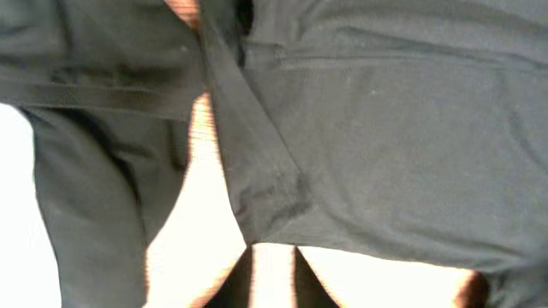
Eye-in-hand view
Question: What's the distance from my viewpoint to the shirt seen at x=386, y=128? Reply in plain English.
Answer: Along the camera's viewing axis, the shirt seen at x=386, y=128 is 241 mm out.

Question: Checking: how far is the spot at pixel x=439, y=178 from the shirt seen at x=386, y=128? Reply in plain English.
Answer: The distance from the spot at pixel x=439, y=178 to the shirt seen at x=386, y=128 is 84 mm.

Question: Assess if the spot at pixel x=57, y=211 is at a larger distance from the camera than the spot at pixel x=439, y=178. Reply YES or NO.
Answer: NO.

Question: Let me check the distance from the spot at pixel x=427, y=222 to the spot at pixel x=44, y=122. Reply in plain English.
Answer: A string stretched from the spot at pixel x=427, y=222 to the spot at pixel x=44, y=122 would measure 350 mm.

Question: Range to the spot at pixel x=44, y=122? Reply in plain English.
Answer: The camera is separated from the spot at pixel x=44, y=122 by 190 mm.

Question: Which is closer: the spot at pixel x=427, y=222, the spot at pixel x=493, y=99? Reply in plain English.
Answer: Looking at the spot at pixel x=427, y=222 and the spot at pixel x=493, y=99, the camera sits closer to the spot at pixel x=493, y=99.

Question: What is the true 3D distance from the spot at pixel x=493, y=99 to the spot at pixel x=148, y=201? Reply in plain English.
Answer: Taking depth into account, the spot at pixel x=493, y=99 and the spot at pixel x=148, y=201 are 310 mm apart.

